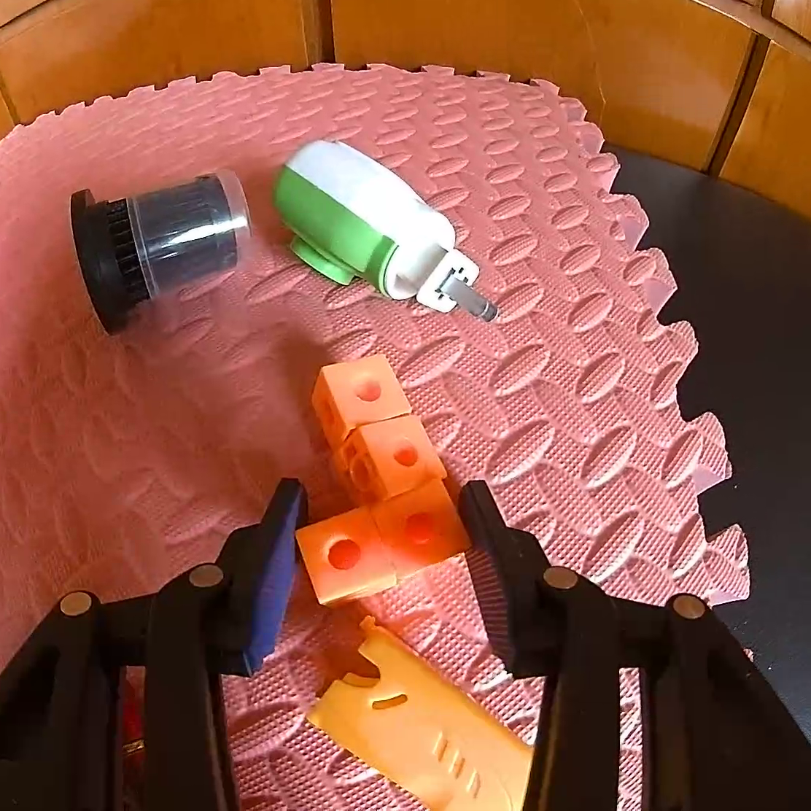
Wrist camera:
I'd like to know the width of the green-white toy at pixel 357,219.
The estimated width of the green-white toy at pixel 357,219 is 3.2 centimeters.

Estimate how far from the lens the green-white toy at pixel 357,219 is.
The depth of the green-white toy at pixel 357,219 is 13.0 centimeters.

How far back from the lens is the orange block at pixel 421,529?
The estimated depth of the orange block at pixel 421,529 from the camera is 10.4 centimeters.

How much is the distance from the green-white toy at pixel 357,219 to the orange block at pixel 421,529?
The segment joining the green-white toy at pixel 357,219 and the orange block at pixel 421,529 has a length of 9.0 centimeters.

